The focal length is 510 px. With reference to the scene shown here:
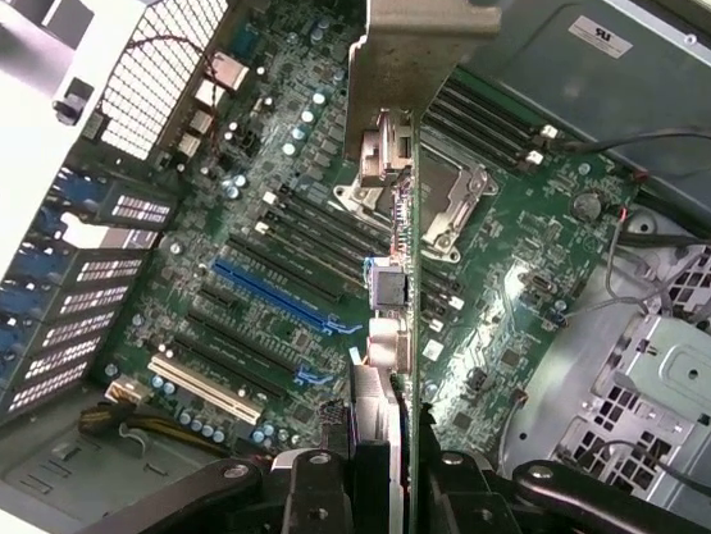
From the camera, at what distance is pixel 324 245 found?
14.17 inches

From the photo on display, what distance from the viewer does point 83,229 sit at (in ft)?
0.823

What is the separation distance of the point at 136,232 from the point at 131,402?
0.109 meters

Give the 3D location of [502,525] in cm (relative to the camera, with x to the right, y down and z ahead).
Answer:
(2.4, 4.3, 8.3)

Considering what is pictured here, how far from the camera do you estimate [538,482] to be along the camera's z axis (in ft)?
0.333

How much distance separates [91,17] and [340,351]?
301mm

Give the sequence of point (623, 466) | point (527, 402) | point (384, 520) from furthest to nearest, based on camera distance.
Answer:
point (527, 402)
point (623, 466)
point (384, 520)

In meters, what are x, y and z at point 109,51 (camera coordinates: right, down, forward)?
(-0.102, -0.089, 0.208)

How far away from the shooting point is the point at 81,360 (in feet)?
1.086

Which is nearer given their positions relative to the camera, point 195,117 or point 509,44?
point 509,44

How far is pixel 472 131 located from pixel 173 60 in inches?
7.98

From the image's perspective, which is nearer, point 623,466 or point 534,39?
point 534,39

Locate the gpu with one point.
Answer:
[409,284]

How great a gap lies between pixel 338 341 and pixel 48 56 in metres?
0.298

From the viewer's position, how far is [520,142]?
0.363 meters

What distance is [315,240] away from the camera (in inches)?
14.16

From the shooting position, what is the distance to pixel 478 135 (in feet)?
1.189

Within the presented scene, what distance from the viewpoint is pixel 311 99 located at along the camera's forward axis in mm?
359
